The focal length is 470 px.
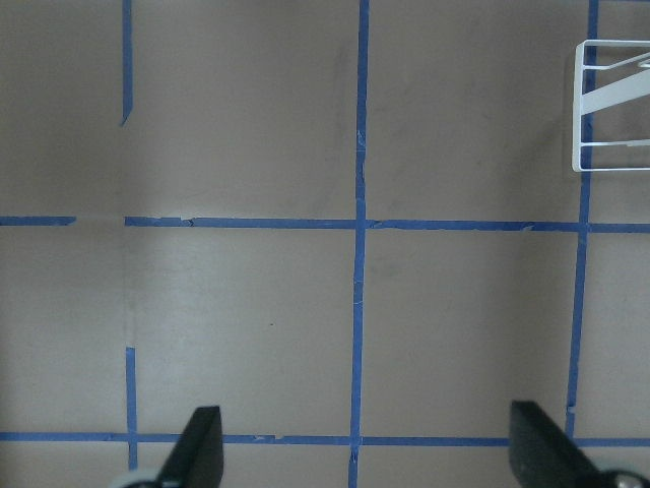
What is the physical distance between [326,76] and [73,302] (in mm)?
363

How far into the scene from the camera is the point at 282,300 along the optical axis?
1.687 feet

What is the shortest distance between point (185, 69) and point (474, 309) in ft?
1.308

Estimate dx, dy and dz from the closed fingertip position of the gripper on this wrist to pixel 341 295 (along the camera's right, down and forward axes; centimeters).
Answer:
(0.5, -0.4, 35.4)

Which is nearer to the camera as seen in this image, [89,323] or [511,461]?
[511,461]

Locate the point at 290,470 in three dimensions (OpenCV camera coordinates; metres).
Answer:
(-0.040, 0.256, 0.537)

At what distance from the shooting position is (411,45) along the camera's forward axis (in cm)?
48.3

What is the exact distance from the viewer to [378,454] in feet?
1.758

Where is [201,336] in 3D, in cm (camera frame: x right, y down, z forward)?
(-13.7, 9.9, 51.8)

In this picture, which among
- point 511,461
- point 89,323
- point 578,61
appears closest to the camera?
point 511,461

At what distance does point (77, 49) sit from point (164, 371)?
0.351 metres

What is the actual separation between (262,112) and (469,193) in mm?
234

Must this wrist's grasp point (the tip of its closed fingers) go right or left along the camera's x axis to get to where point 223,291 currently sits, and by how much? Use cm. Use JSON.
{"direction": "left", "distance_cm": 12.3}

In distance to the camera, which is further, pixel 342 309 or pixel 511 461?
pixel 342 309

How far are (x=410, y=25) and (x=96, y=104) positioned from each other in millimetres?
334

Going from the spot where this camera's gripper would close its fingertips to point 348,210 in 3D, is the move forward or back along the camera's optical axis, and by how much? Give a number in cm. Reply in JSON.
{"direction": "forward", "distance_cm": 34.3}

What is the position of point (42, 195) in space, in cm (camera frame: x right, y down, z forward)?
(-30.2, -5.3, 50.0)

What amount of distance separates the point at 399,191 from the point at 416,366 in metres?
0.194

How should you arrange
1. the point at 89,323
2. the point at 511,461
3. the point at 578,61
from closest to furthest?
1. the point at 511,461
2. the point at 578,61
3. the point at 89,323

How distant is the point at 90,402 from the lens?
525 mm

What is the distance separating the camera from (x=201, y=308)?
51.5cm

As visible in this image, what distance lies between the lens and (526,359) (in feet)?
1.722

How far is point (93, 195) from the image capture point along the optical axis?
50.0 centimetres

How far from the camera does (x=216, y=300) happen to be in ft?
1.686

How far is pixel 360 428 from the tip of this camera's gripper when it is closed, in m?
0.401

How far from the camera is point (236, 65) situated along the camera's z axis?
1.590ft
